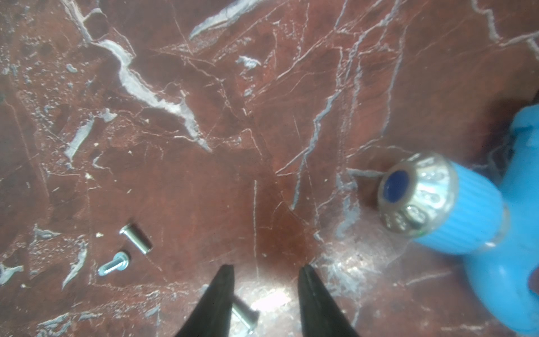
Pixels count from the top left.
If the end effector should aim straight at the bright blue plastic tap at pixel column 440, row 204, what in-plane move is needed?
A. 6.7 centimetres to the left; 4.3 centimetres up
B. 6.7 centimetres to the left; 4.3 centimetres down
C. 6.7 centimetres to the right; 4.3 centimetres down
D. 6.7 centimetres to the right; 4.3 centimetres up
D.

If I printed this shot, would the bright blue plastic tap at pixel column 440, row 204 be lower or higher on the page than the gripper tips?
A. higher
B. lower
A.

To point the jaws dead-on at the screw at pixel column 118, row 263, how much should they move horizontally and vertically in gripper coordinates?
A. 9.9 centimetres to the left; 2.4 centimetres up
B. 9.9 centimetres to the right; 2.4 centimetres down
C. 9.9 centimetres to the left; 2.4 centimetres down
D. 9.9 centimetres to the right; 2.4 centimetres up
C.

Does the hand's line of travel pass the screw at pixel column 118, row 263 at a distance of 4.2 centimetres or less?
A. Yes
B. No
B.

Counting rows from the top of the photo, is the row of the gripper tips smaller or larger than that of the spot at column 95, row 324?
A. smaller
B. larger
A.

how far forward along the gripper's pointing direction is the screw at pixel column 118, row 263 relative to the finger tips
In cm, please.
2.3 centimetres.

